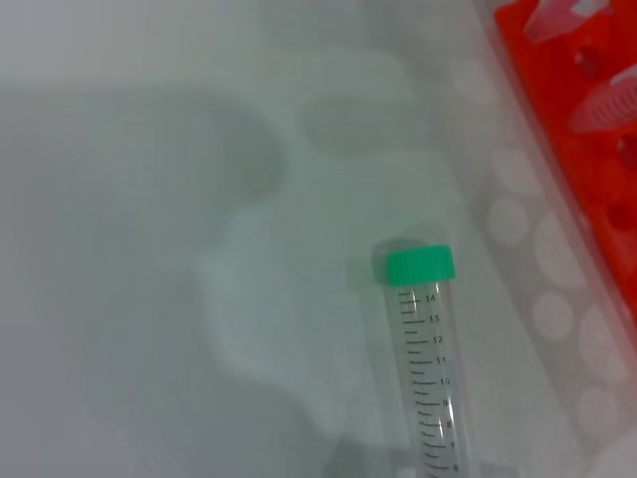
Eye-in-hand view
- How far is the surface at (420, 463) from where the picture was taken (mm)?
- 181 millimetres
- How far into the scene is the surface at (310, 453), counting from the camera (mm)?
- 172 millimetres
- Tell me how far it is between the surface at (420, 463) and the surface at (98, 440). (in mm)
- 92 millimetres
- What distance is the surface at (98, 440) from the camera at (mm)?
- 156 millimetres
